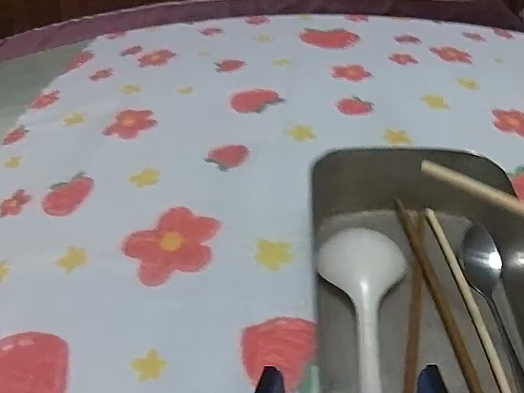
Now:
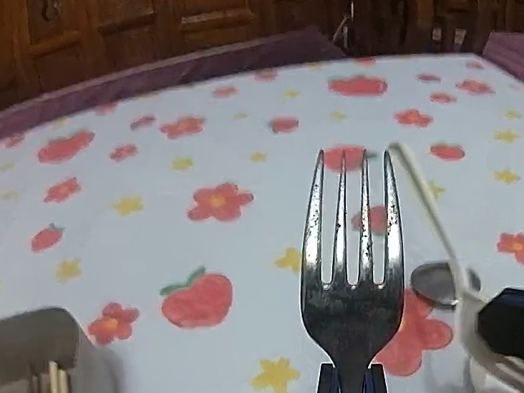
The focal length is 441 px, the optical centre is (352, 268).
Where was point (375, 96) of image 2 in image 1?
out of view
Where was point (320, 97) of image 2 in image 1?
out of view
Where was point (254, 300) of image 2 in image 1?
out of view
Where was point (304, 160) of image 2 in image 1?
out of view
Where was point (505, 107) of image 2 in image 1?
out of view
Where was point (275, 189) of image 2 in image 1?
out of view
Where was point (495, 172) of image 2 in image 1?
out of view
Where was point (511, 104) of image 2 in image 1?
out of view
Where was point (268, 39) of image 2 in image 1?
out of view
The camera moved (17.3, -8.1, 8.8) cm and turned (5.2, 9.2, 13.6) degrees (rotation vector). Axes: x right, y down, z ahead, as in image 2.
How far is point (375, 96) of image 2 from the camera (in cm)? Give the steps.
Same point in image 1: out of view, so can't triangulate
Estimated depth ~ 51.6 cm
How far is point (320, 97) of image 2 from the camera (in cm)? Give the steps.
Same point in image 1: out of view, so can't triangulate
Estimated depth ~ 51.0 cm
